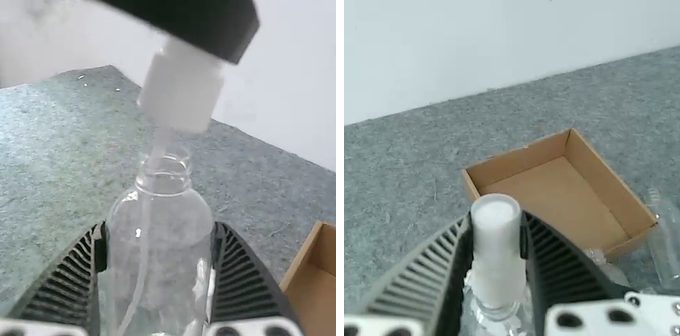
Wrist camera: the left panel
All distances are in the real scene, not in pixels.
Please give distance of the point at (290, 127) from the point at (286, 232). No need to be exact. Answer in a sentence.
Answer:
The estimated distance from the point at (286, 232) to the point at (290, 127) is 23 cm.
Range to the point at (161, 223)? No need to be exact. Answer in a sentence.
Answer:
The point at (161, 223) has a depth from the camera of 11 cm.
For the log: distance between the point at (242, 278) and the point at (126, 182)? No need to be exact. Answer in a sentence.
Answer:
As the crow flies, the point at (242, 278) to the point at (126, 182) is 31 cm.
The point at (242, 278) and the point at (290, 127): which of them is farther from the lens? Answer in a sentence.
Answer:
For the point at (242, 278) versus the point at (290, 127), the deeper object is the point at (290, 127).
Estimate the camera's range to the point at (227, 159). No need to be exact. Tell me briefly.
Answer:
The depth of the point at (227, 159) is 50 cm.
